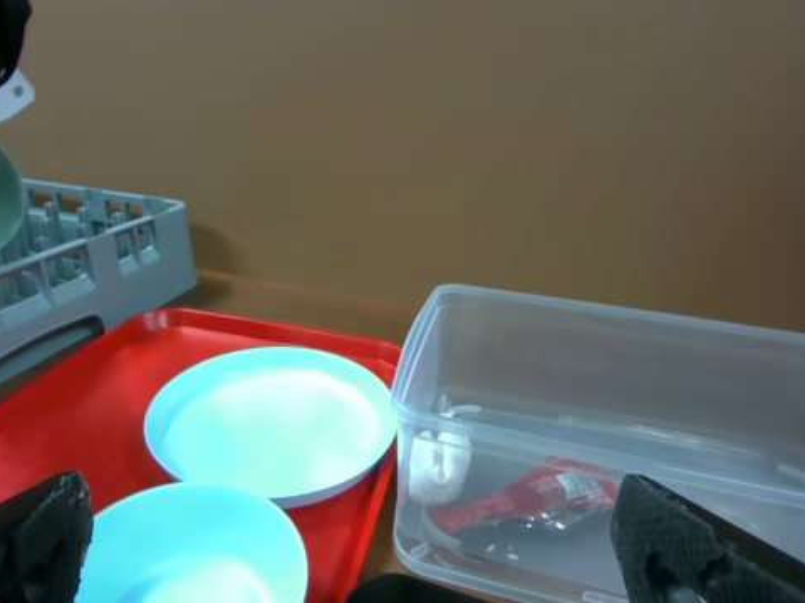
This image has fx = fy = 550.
Question: wrist camera: gripper needs up or down to point at the blue bowl seen at [195, 543]? Tell me briefly.
Answer: Direction: down.

Question: Left/right offset of the blue bowl seen at [195, 543] with respect to the end effector? Answer in a sentence.
Answer: It's 8.6 cm to the left.

Question: Is the gripper currently to the right of the plate seen at [269, 424], so that it must move left? Return a boolean.
Answer: True

